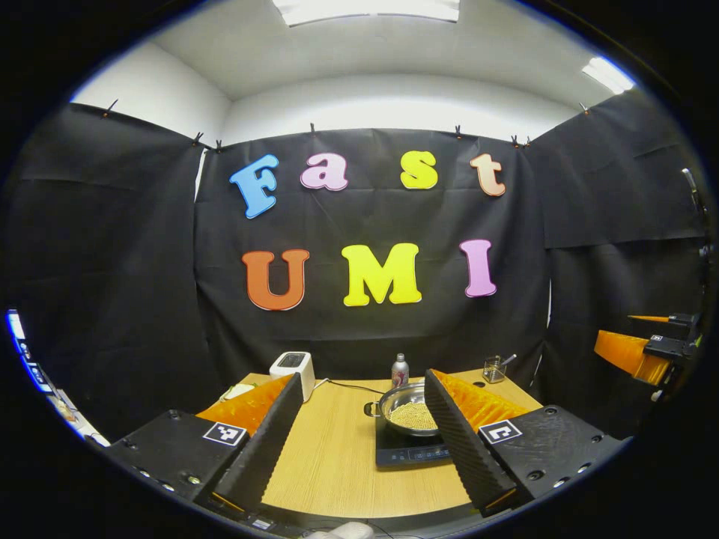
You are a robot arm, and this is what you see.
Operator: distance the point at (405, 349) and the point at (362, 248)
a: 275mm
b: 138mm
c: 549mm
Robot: c: 549mm
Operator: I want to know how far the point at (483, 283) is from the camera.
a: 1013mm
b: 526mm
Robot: a: 1013mm
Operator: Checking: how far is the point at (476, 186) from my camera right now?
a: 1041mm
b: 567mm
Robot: a: 1041mm
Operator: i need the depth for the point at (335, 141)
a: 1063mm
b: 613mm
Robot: a: 1063mm
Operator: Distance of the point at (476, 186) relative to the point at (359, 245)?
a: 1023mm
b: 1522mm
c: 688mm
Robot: c: 688mm
